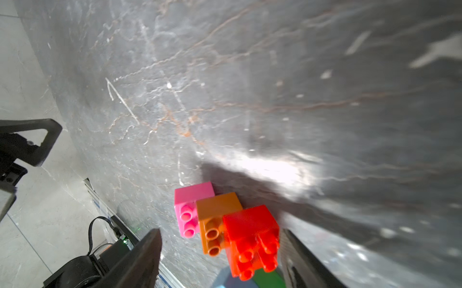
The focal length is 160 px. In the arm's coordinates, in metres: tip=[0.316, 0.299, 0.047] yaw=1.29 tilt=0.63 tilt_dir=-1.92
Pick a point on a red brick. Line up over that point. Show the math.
Red brick: at (250, 224)
Where the gripper would land: (231, 226)
Offset right in the image ≈ 0.010 m
Offset up in the image ≈ 0.002 m
Image right, in the arm's axes = (cos(yaw), sin(yaw)) = (cos(1.29), sin(1.29)) = (0.277, 0.961)
Image up, in the arm's axes = (-sin(yaw), cos(yaw)) = (-0.961, 0.277)
Move = offset right · image right + offset up · image up = 0.010 · (0.277, 0.961) + 0.002 · (-0.961, 0.277) = (0.001, 0.010) m
New position = tip + move = (0.316, 0.299) + (0.001, 0.010) = (0.317, 0.309) m
Distance to move = √(0.001² + 0.010²) = 0.010 m
Already lined up (within 0.02 m)? 0.010 < 0.02, so yes
